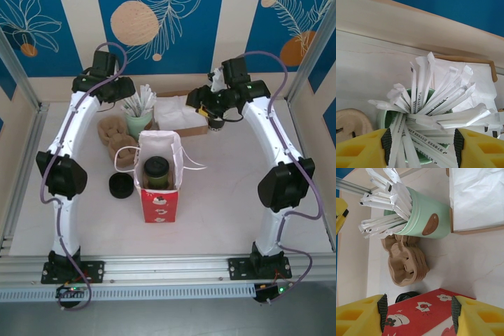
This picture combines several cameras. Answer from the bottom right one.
Q1. Left or right of the gripper: the white napkins seen at <488, 196>?
A1. right

Q2. Does the TCP fall short of the white napkins seen at <488, 196> after 17 centimetres along its heading? Reply YES or NO.
A2. YES.

